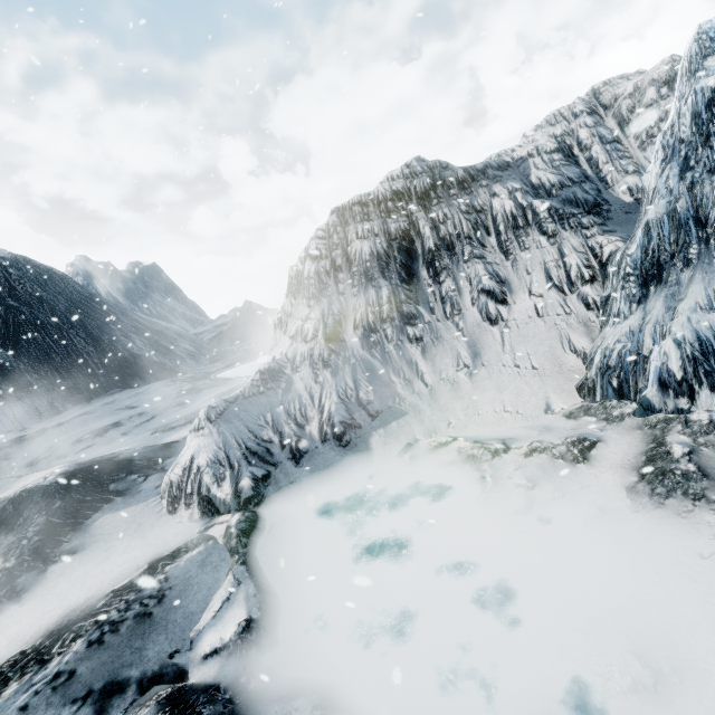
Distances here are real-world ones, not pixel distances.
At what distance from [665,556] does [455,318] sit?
517cm

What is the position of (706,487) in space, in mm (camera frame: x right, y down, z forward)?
(2972, 1108, 3043)

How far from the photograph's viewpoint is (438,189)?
8.80 metres

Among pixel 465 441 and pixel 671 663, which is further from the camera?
pixel 465 441

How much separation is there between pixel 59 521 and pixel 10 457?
948 cm

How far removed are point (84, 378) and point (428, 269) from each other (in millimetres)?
22098

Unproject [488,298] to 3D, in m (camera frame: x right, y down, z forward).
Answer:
(2.66, -1.19, 7.25)

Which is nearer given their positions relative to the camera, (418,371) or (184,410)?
(418,371)

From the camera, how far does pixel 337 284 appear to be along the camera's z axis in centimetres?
836

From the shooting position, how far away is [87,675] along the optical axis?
286cm

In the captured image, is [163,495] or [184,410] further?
[184,410]

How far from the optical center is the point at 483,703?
7.73 ft

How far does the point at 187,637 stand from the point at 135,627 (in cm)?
56

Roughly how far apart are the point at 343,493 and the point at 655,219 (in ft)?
20.8

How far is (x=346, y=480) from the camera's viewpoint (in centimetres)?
522

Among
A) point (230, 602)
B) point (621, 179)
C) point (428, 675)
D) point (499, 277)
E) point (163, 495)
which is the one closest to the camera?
point (428, 675)

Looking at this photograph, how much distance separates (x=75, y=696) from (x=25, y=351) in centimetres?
2427

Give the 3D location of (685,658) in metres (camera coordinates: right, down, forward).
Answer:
(2.02, 1.85, 2.20)

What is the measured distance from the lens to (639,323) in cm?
504

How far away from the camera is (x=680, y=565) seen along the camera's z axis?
271cm

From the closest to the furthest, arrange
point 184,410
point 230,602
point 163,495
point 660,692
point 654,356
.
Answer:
point 660,692 → point 230,602 → point 654,356 → point 163,495 → point 184,410

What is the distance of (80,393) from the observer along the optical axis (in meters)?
20.3

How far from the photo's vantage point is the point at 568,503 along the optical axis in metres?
3.58
